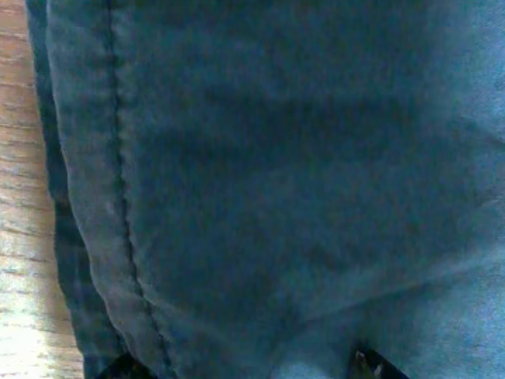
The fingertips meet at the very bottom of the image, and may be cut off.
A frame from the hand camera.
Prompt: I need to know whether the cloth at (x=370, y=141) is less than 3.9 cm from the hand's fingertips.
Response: No

